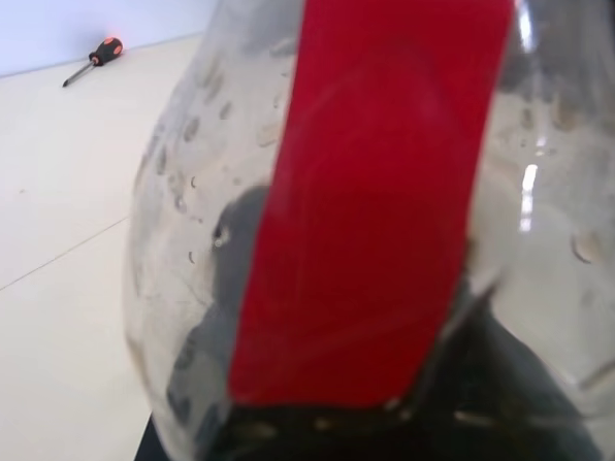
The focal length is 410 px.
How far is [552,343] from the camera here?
14.5 cm

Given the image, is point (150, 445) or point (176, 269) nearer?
point (150, 445)

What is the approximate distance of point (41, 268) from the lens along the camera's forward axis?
0.891ft

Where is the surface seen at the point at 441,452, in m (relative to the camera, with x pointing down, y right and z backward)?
(0.037, 0.022, -0.067)

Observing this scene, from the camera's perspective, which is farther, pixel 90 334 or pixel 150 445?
pixel 90 334

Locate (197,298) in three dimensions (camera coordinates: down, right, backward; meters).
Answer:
(0.026, -0.042, -0.157)

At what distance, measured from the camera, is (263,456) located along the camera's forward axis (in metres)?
0.06

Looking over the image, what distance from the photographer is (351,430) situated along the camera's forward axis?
2.45 inches

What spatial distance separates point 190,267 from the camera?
0.18 meters

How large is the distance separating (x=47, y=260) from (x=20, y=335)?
6.6cm

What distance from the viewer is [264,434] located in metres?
0.06

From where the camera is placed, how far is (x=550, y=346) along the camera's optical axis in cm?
14.5

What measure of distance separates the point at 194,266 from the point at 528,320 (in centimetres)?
13.7

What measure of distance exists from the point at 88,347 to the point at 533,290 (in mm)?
225

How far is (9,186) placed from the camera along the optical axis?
350 millimetres

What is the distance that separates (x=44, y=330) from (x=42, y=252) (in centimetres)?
7.7
